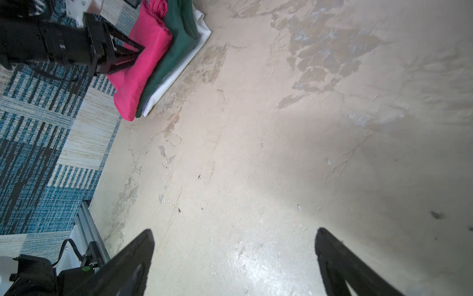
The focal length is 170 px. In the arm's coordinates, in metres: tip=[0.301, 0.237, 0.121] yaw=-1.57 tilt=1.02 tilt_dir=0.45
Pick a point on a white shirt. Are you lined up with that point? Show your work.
White shirt: at (179, 69)
Going straight down, the gripper lands at: (289, 232)
Error right in the picture ≈ -0.204 m
Error up in the picture ≈ 0.317 m
Picture right, in the arm's axes = (cos(yaw), sin(yaw)) = (cos(-1.57), sin(-1.57)) = (0.001, -1.000)
Picture up, in the arm's axes = (-sin(yaw), cos(yaw)) = (1.000, 0.001)
Move = error right × picture right + error up × picture up = -0.204 × (0.001, -1.000) + 0.317 × (1.000, 0.001) = (0.317, 0.204) m
Target = tip + move = (0.301, 0.237) + (0.317, 0.204) = (0.618, 0.441) m
Length of the move = √(0.317² + 0.204²) = 0.377 m
Lined up (within 0.02 m)? 0.377 ≥ 0.02, so no
